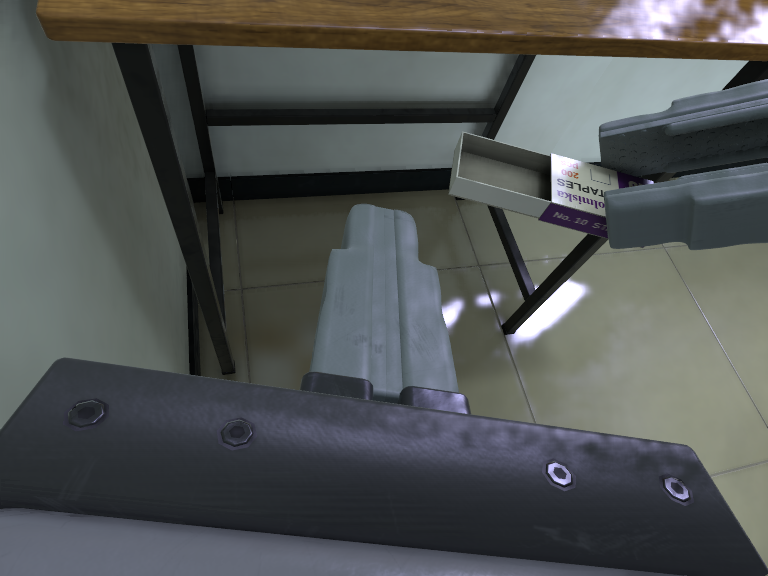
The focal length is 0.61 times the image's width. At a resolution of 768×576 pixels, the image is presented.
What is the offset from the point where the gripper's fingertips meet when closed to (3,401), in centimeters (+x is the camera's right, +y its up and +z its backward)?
(-20.5, -7.6, -10.7)

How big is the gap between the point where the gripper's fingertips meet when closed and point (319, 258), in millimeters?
1037

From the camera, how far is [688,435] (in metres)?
1.120

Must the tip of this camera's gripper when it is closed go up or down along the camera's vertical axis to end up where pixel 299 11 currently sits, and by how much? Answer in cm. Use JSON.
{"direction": "up", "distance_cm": 18.7}

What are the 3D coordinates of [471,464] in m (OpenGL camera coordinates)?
(0.012, -0.023, -0.063)

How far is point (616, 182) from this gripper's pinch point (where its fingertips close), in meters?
0.133

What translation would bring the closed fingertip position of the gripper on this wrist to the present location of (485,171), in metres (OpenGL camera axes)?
(0.051, 0.041, -0.071)

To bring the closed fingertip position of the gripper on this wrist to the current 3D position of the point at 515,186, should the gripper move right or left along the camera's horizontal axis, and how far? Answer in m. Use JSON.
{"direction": "right", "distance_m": 0.064}

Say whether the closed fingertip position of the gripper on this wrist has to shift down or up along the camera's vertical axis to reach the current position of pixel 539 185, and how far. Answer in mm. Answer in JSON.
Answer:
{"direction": "up", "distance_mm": 35}

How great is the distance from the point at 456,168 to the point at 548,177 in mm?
52

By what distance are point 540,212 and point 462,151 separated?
4.8 cm

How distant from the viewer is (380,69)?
0.977m

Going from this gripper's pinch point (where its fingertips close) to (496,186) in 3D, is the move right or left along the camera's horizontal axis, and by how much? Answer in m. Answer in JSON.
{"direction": "right", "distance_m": 0.055}

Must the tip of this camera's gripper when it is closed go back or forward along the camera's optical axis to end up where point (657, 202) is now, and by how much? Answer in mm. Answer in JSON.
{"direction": "forward", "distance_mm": 28}

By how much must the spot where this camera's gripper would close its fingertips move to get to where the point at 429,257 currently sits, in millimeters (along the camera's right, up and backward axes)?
(121, 66, -1085)

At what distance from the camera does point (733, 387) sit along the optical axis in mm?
1209

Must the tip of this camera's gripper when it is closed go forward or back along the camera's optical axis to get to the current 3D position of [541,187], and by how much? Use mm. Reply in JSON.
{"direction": "forward", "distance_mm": 72}

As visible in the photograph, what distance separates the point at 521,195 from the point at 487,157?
0.033 metres

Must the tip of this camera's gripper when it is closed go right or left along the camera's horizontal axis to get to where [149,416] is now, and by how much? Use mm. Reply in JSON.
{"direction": "left", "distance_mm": 26}

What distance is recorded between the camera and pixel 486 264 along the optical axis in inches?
49.63
